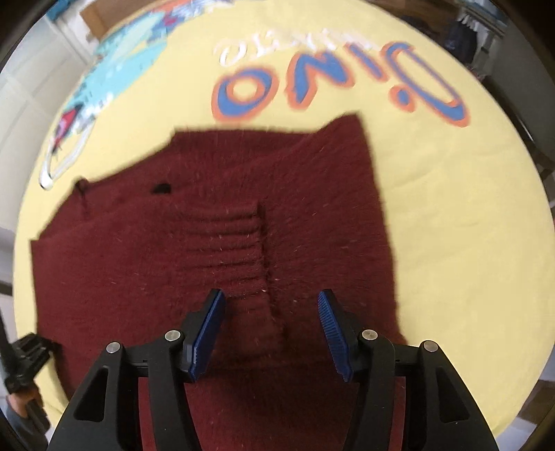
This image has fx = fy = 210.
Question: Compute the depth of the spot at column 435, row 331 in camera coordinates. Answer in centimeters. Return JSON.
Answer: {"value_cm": 11.9}

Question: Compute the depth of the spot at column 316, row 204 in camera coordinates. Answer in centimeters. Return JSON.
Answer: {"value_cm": 13.5}

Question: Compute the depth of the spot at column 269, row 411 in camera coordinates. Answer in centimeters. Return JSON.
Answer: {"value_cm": 11.8}

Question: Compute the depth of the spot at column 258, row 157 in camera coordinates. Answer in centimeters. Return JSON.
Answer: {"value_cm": 15.8}

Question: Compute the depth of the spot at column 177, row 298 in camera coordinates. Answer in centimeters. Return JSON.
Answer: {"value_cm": 14.0}

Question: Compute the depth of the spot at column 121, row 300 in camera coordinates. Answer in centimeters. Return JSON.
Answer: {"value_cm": 14.6}

